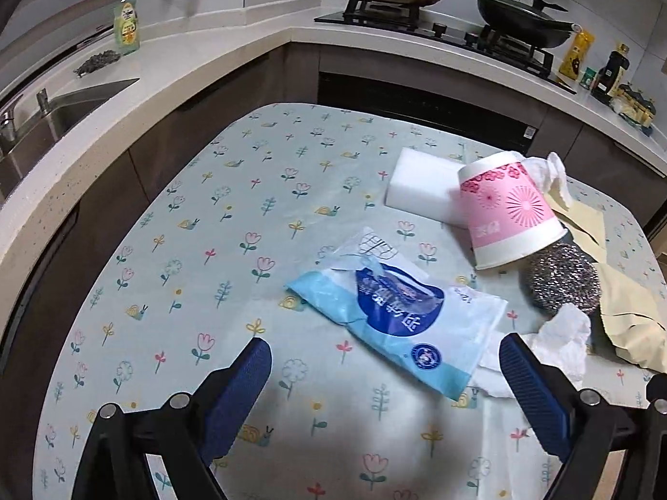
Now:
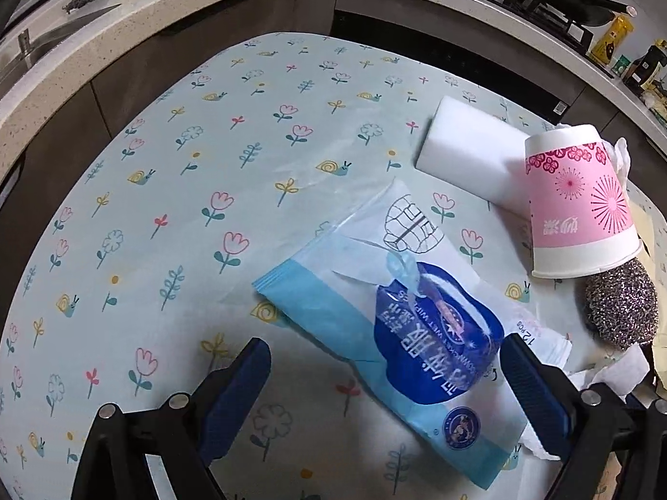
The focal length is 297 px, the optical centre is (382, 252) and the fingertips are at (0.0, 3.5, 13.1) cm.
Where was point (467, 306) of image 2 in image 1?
[418, 286]
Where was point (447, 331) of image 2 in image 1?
[402, 293]
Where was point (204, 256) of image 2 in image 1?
[244, 273]
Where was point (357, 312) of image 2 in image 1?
[346, 291]
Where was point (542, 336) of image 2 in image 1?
[478, 300]
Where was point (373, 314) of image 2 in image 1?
[355, 288]
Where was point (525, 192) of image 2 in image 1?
[462, 211]
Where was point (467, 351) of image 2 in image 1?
[416, 302]
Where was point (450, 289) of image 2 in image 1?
[405, 278]
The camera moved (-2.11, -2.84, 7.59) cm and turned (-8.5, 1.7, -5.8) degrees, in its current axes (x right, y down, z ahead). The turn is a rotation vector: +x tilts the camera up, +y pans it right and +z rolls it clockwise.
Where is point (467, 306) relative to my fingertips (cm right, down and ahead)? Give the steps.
Match in image 1: (418, 286)
Lens distortion: small
Without the rotation = (418, 286) rotated by (8.5, -1.7, 5.8) degrees = (408, 245)
Disparity in y = 245 - 306 = -61 px
Pixels from centre = 245 - 252 = -7 px
Depth = (focal length * move down - pixels from centre * move ahead) / disparity = (297 * (-2.84) - (-7) * 7.59) / (-61) = (-843.48 - (-53.13)) / (-61) = -790.35 / (-61) = 13.0 cm
Right of the camera = (x - centre x) * depth / focal length = (467 - 382) * 13.0 / 297 = 3.7 cm
Down from the camera = (y - centre y) * depth / focal length = (306 - 252) * 13.0 / 297 = 2.4 cm
From the fingertips = (right, down, depth) - fingertips = (3.7, 2.4, 13.0) - (0.0, 3.5, 13.1) = (3.7, -1.1, -0.1) cm
Would the fingertips close on that exact spot? maybe
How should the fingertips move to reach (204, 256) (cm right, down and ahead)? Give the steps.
Match in image 1: (244, 273)
Lens distortion: significant, but it mostly cancels in the depth
Without the rotation = (244, 273) rotated by (8.5, -1.7, 5.8) degrees = (233, 214)
Disparity in y = 214 - 256 = -42 px
Pixels from centre = 214 - 252 = -38 px
Depth = (focal length * move down - pixels from centre * move ahead) / disparity = (297 * (-2.84) - (-38) * 7.59) / (-42) = (-843.48 - (-288.42)) / (-42) = -555.06 / (-42) = 13.2 cm
Right of the camera ≈ -9.1 cm
Down from the camera ≈ 0.2 cm
From the fingertips = (right, down, depth) - fingertips = (-9.1, 0.2, 13.2) - (0.0, 3.5, 13.1) = (-9.1, -3.3, 0.1) cm
Would the fingertips close on that exact spot? no
